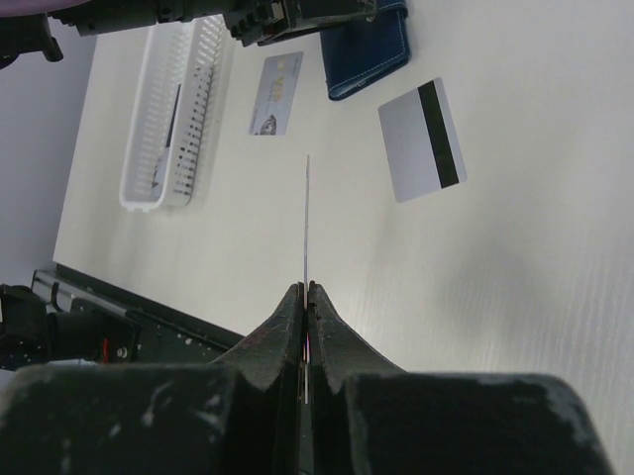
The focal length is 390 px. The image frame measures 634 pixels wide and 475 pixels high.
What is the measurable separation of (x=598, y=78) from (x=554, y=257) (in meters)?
0.109

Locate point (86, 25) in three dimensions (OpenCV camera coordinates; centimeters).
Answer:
(-13.6, -12.8, 22.7)

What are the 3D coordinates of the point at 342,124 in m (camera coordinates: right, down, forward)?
(0.022, -0.101, 0.336)

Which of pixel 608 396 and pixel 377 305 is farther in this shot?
pixel 377 305

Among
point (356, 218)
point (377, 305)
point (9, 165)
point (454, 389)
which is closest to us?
point (454, 389)

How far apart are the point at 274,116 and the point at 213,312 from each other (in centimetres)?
21.2

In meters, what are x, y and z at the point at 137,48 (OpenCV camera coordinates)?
(-0.281, -0.301, 0.602)

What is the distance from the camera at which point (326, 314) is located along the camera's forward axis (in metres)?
0.108

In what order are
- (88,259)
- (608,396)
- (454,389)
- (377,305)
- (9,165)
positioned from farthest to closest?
(9,165), (88,259), (377,305), (608,396), (454,389)

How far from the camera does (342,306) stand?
0.312m

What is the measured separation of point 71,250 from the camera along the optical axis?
648mm

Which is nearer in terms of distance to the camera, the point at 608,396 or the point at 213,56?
the point at 608,396

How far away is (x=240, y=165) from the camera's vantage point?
0.411 m

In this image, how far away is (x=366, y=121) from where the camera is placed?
322mm

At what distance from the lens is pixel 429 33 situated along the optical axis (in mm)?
297

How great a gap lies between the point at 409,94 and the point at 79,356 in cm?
50.4

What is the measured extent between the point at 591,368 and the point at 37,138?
0.876 metres

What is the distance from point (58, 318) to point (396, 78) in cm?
48.3

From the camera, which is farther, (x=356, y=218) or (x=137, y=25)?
(x=356, y=218)

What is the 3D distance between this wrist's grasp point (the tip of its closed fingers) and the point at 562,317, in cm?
16.3

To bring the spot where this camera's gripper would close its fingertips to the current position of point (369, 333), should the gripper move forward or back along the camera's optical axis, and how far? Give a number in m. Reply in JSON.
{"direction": "forward", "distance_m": 0.145}

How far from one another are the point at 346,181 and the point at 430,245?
93 mm

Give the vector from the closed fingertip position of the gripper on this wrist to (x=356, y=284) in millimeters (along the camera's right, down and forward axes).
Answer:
(35, 14, 158)

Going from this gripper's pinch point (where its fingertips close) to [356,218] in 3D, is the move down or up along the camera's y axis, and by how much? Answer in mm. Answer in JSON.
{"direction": "up", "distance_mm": 38}

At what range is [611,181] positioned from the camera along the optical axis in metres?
0.215

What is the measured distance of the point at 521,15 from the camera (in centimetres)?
25.8

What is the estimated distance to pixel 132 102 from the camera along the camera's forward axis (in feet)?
1.922
